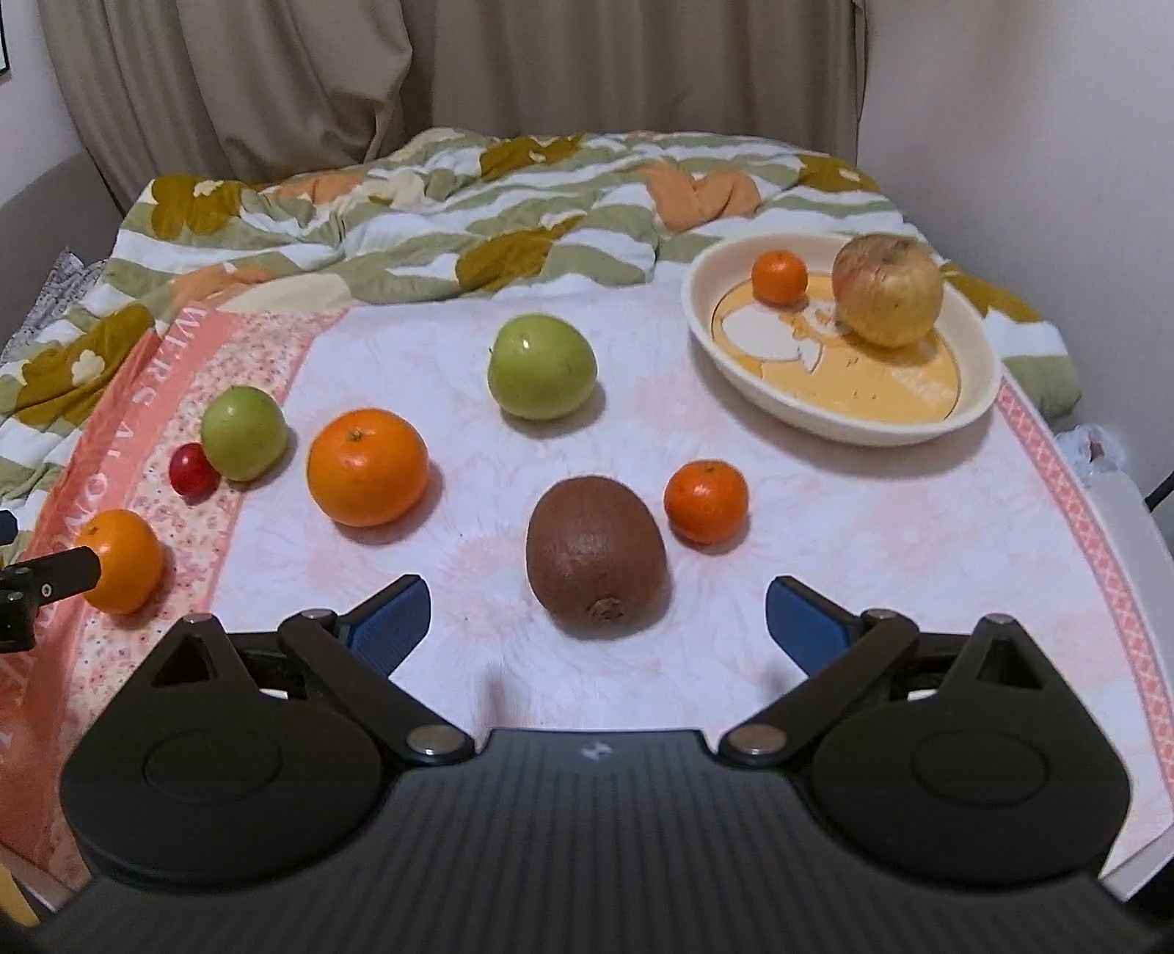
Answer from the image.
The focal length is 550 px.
Query: Is the claim 'the small tangerine at (780,277) is nearer the camera than the brown kiwi' false?
Result: yes
Query: If you swept your eyes up from the bottom edge of the picture, which of the small tangerine at (780,277) or the brown kiwi would you come to first?
Result: the brown kiwi
Query: Were the wrist camera rolled upside down about its lens axis, would the brown kiwi show up to the right or left of the yellowish apple?
Result: right
Query: With the least rotation, the arm should get the yellowish apple off the edge of the image. Should the camera yaw left or right?
Result: left
Query: If I tell someone standing where the camera is to look left of the brown kiwi to find the small tangerine at (780,277), is that correct advice?
Result: no
Query: If air were blown at the pink-white cloth at (844,529) from the outside inward toward the photo's middle, which way would the pink-white cloth at (844,529) be pushed, left or right?
Result: left
